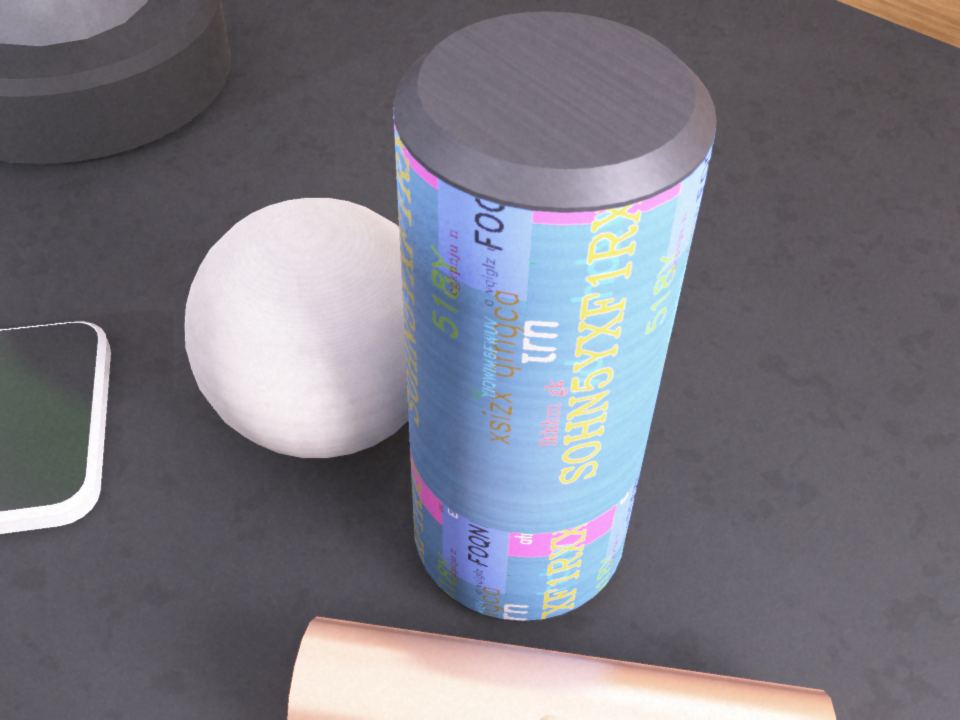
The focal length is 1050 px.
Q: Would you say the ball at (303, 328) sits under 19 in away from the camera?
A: Yep
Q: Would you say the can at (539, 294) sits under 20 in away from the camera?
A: Yep
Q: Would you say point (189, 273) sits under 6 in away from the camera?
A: Nope
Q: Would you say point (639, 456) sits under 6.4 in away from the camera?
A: Nope
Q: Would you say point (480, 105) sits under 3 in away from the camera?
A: Nope
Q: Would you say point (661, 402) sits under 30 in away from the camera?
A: Yep
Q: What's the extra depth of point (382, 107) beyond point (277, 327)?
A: Behind point (277, 327), at a greater camera distance, sits point (382, 107), by 6.2 in.
